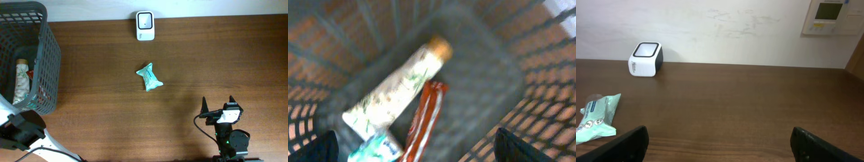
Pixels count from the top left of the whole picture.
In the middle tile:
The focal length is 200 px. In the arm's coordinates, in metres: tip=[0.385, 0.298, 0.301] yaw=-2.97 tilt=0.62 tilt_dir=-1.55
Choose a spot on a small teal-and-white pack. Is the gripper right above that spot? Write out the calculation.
Small teal-and-white pack: at (374, 153)
Spot straight below the gripper: (400, 113)
Error right in the picture ≈ -0.040 m
Error up in the picture ≈ -0.061 m
Picture right, in the arm's axes = (cos(yaw), sin(yaw)) = (cos(-2.97), sin(-2.97)) = (-0.985, -0.171)
Picture up, in the arm's axes = (-sin(yaw), cos(yaw)) = (0.171, -0.985)
Move = error right · picture right + error up · picture up = -0.040 · (-0.985, -0.171) + (-0.061) · (0.171, -0.985) = (0.029, 0.067) m
Target = tip + move = (0.385, 0.298) + (0.029, 0.067) = (0.414, 0.365) m
Distance to move = √(0.029² + 0.067²) = 0.073 m
Lined up (within 0.02 m)? 0.073 ≥ 0.02, so no
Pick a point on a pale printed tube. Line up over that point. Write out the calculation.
Pale printed tube: at (395, 94)
Spot straight below the gripper: (400, 113)
Error right in the picture ≈ -0.009 m
Error up in the picture ≈ 0.032 m
Picture right, in the arm's axes = (cos(yaw), sin(yaw)) = (cos(-2.97), sin(-2.97)) = (-0.985, -0.171)
Picture up, in the arm's axes = (-sin(yaw), cos(yaw)) = (0.171, -0.985)
Move = error right · picture right + error up · picture up = -0.009 · (-0.985, -0.171) + 0.032 · (0.171, -0.985) = (0.014, -0.030) m
Target = tip + move = (0.385, 0.298) + (0.014, -0.030) = (0.399, 0.268) m
Distance to move = √(0.014² + (-0.030)²) = 0.033 m
Lined up before moving (within 0.02 m)? 0.033 ≥ 0.02, so no
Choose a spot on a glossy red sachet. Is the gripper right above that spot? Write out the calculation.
Glossy red sachet: at (422, 128)
Spot straight below the gripper: (400, 113)
Error right in the picture ≈ 0.037 m
Error up in the picture ≈ -0.024 m
Picture right, in the arm's axes = (cos(yaw), sin(yaw)) = (cos(-2.97), sin(-2.97)) = (-0.985, -0.171)
Picture up, in the arm's axes = (-sin(yaw), cos(yaw)) = (0.171, -0.985)
Move = error right · picture right + error up · picture up = 0.037 · (-0.985, -0.171) + (-0.024) · (0.171, -0.985) = (-0.041, 0.017) m
Target = tip + move = (0.385, 0.298) + (-0.041, 0.017) = (0.344, 0.315) m
Distance to move = √((-0.041)² + 0.017²) = 0.044 m
Lined up (within 0.02 m)? 0.044 ≥ 0.02, so no
